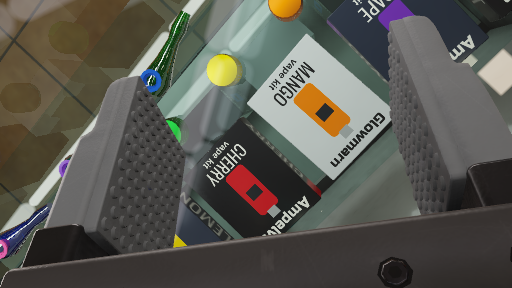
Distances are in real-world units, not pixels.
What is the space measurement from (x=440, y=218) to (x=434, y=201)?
0.099ft

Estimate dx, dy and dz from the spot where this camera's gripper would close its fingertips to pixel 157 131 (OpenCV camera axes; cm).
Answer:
(-3.5, 1.1, -0.2)

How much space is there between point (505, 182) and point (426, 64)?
3.5cm

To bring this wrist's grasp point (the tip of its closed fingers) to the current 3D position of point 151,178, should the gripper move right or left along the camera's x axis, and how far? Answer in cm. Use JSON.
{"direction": "left", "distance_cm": 3.5}

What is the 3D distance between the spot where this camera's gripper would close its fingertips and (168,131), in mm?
35

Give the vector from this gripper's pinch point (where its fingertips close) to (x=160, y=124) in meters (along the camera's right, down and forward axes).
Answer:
(-0.035, 0.008, 0.000)

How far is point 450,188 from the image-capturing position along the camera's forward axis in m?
0.078

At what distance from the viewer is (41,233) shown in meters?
0.089

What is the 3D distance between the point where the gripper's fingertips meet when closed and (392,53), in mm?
38

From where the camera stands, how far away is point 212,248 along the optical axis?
2.76 inches

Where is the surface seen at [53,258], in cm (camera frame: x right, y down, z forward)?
(-4.0, 2.3, 8.4)

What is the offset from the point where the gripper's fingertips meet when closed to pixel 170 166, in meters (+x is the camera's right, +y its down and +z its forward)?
(-0.032, 0.022, 0.004)

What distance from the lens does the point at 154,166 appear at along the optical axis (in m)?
0.122

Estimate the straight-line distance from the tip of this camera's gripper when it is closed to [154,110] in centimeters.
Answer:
3.7

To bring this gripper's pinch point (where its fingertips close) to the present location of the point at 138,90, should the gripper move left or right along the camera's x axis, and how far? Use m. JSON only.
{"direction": "left", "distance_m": 0.039}

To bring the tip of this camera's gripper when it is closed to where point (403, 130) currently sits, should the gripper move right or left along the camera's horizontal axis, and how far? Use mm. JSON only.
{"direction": "right", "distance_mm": 36}

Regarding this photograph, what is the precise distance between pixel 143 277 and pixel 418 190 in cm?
7.2
